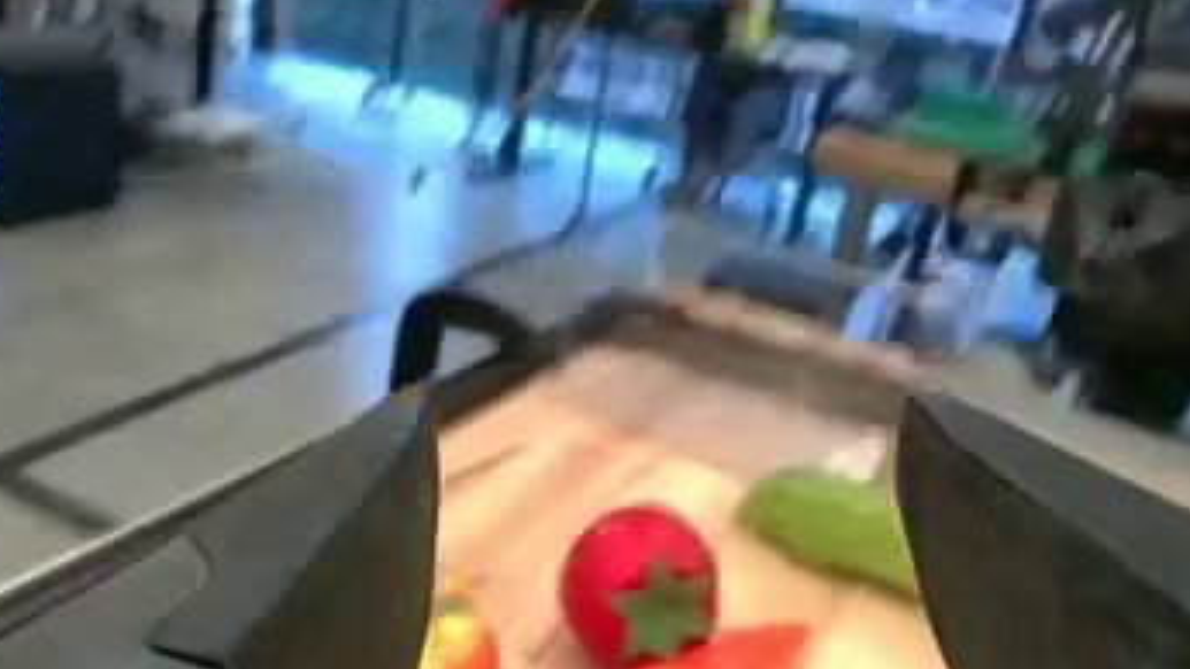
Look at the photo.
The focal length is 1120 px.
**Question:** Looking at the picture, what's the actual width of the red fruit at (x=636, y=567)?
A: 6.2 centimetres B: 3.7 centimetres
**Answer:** A

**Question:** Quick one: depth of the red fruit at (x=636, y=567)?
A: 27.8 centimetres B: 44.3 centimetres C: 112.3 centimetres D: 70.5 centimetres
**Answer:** B

